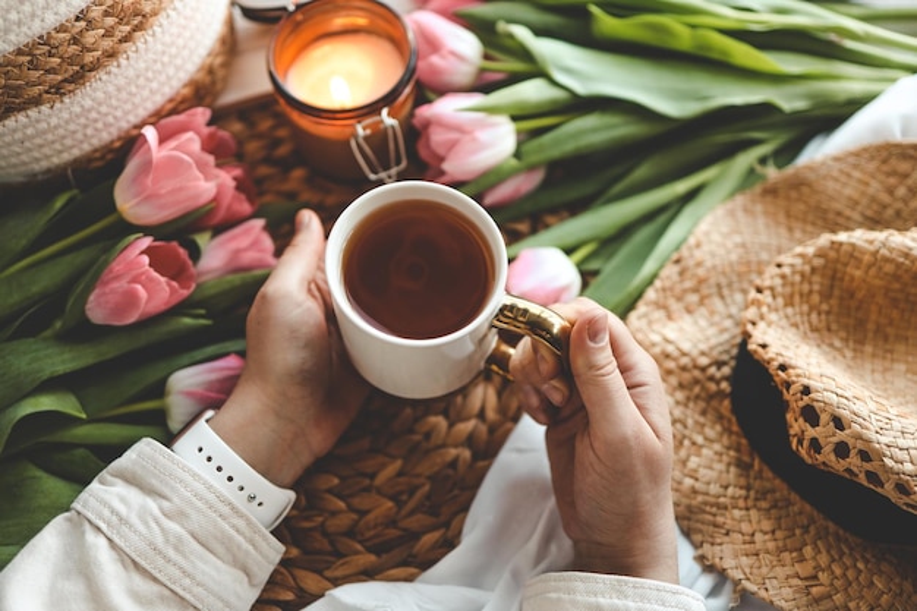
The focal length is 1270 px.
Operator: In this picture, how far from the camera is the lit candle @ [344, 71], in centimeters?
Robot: 71.2cm
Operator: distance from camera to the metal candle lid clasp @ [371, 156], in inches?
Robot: 27.6in
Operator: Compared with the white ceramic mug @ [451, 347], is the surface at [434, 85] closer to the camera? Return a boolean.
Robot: False
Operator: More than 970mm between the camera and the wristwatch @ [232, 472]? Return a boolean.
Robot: False
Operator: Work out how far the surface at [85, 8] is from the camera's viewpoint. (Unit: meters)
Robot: 0.579m
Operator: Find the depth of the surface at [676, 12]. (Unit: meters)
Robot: 0.723m
